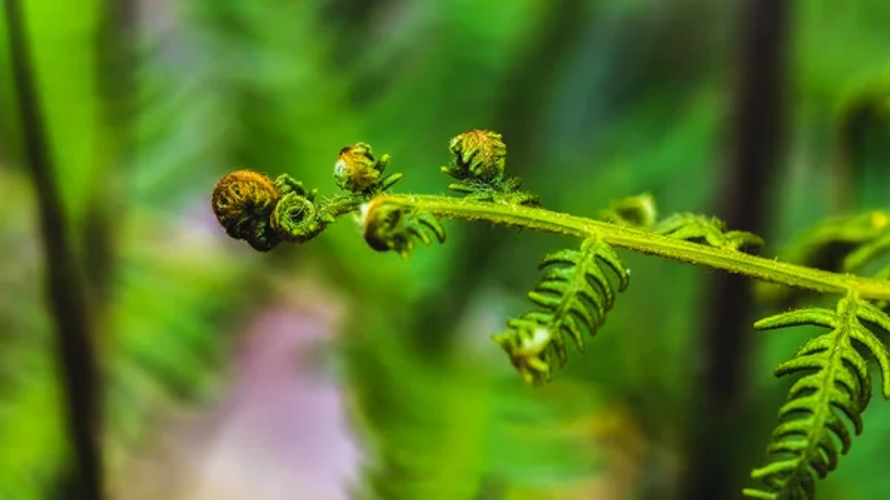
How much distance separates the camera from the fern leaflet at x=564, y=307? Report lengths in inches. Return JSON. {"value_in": 9.4}
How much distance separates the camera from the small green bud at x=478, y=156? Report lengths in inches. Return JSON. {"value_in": 9.7}
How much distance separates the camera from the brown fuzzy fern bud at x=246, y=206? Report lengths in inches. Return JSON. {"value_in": 9.4}
